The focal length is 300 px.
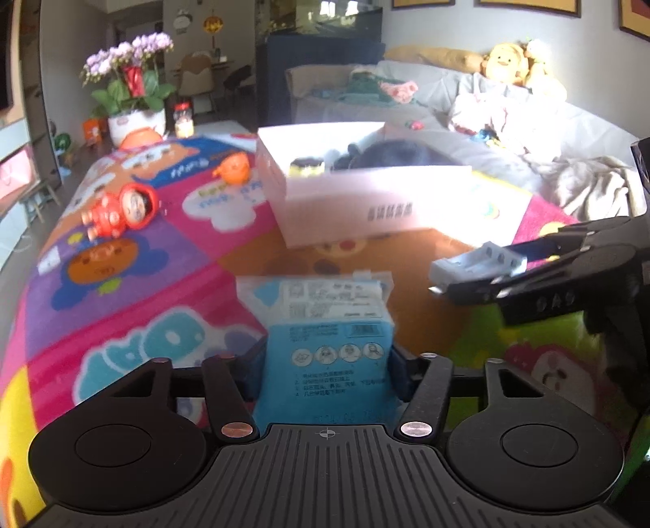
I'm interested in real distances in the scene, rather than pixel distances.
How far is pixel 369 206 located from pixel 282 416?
20.1 centimetres

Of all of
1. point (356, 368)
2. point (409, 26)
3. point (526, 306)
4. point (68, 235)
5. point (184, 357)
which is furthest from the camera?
point (409, 26)

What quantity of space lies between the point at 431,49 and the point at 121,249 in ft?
6.258

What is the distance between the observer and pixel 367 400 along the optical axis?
0.108 m

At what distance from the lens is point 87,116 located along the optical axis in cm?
266.2

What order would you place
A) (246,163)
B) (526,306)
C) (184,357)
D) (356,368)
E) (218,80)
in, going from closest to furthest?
(356,368) → (526,306) → (184,357) → (246,163) → (218,80)

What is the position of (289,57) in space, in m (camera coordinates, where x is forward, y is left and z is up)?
(1.758, 0.259, 1.485)

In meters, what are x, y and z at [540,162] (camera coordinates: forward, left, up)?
(0.770, -0.704, 0.348)

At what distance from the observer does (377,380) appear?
0.111m

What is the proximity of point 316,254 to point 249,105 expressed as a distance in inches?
143.61

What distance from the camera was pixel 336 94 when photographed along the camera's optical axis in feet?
4.971

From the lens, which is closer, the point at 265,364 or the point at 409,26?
the point at 265,364

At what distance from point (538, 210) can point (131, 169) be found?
614mm

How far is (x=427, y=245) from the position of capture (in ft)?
0.917

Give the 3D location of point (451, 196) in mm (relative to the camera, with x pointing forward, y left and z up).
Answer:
(287, -128, 73)

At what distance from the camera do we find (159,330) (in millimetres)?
188

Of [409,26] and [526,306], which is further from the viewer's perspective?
[409,26]

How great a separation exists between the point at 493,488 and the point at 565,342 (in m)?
0.215

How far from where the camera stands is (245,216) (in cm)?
31.4

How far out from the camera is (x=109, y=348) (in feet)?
0.545

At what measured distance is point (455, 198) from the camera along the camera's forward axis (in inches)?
11.39

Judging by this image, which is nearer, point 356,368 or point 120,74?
point 356,368

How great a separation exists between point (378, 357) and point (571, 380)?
16.6 centimetres
